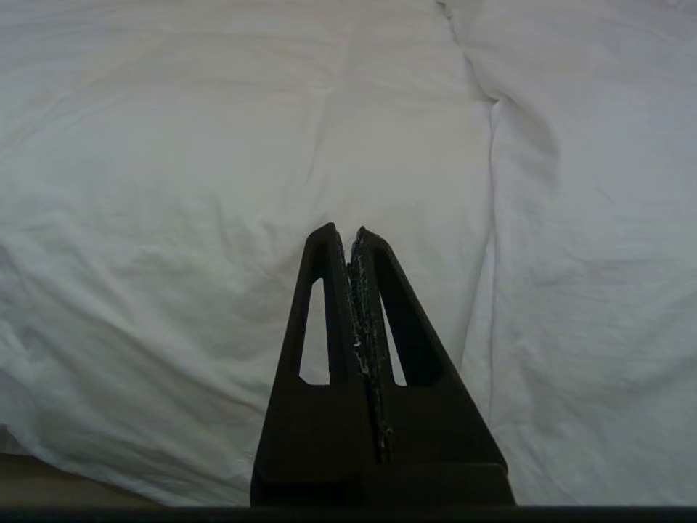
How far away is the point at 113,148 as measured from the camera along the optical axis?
0.45 metres

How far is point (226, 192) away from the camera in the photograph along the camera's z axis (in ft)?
1.41

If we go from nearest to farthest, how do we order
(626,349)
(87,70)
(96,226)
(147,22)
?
(626,349) → (96,226) → (87,70) → (147,22)

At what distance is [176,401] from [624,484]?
39.1 cm

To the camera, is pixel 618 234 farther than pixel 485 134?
No

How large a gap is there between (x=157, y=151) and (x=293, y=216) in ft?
0.53

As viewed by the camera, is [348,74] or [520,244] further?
[348,74]

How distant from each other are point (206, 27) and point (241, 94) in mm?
382

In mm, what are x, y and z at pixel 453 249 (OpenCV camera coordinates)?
(89, -10, 409)

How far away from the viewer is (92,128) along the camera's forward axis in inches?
18.30

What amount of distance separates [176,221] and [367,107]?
0.25 m

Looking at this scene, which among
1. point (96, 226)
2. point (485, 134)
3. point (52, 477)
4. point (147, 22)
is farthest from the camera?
point (147, 22)

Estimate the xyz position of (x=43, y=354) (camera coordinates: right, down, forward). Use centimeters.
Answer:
(-30.1, 9.2, 43.8)

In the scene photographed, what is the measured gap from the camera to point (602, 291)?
1.219 feet

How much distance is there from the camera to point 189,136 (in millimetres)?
468

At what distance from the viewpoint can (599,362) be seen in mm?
373

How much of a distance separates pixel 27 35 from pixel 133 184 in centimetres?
51.9

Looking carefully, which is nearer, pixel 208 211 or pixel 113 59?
pixel 208 211

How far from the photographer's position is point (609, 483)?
1.245ft

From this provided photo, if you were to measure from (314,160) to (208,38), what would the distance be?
461 millimetres

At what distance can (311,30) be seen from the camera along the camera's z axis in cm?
84.3

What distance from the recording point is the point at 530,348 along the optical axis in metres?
0.39

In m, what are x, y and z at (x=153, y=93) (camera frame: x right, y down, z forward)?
(-0.227, -0.196, 0.528)
